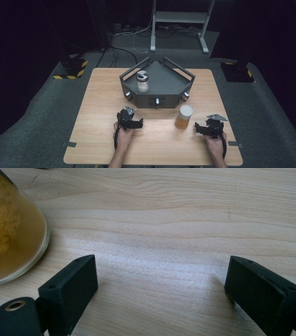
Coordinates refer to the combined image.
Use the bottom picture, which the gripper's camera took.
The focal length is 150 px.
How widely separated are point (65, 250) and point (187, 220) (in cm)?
5.2

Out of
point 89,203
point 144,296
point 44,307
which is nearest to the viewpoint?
point 44,307

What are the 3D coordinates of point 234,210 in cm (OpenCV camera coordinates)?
(3.8, -1.8, 6.5)

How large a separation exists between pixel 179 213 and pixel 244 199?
3.0 cm

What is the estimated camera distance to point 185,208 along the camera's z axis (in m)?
0.068

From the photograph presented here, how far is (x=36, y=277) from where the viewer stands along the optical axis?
0.056 metres

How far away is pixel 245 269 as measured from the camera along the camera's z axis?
37 millimetres

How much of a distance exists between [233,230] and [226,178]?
0.031 metres

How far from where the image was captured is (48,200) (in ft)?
0.243

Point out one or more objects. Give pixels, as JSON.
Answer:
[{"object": "rounded glass wall", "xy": [19, 234]}]

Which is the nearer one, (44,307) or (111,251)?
(44,307)

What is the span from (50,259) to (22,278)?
0.012m

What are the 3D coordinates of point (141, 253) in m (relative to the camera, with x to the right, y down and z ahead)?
(-0.002, 0.000, 0.059)

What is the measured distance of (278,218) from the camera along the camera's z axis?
2.45 inches

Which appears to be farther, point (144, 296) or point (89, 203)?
point (89, 203)

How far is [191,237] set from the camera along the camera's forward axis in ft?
0.199

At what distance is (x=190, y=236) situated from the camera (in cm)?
6.1

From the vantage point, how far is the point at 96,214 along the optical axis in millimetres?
69
